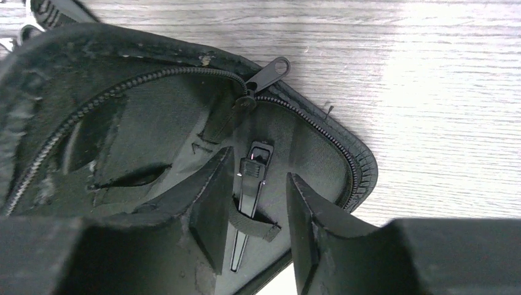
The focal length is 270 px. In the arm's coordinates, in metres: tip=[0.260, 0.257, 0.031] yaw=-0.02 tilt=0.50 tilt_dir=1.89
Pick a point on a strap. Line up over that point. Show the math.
Strap: at (261, 230)
Where the gripper would land: (260, 169)
Error right in the image ≈ 0.000 m
Error up in the image ≈ -0.050 m
Image right, in the arm's axes = (cos(yaw), sin(yaw)) = (cos(-0.02), sin(-0.02)) = (1.000, -0.020)
Image up, in the arm's axes = (-sin(yaw), cos(yaw)) = (0.020, 1.000)
Move = error right · image right + error up · image up = 0.000 · (1.000, -0.020) + (-0.050) · (0.020, 1.000) = (-0.001, -0.050) m
Goal = tip + move = (0.260, 0.257) + (-0.001, -0.050) = (0.259, 0.207) m
Length of the move = √((-0.001)² + (-0.050)²) = 0.050 m
Already lined up (within 0.02 m)? 0.050 ≥ 0.02, so no
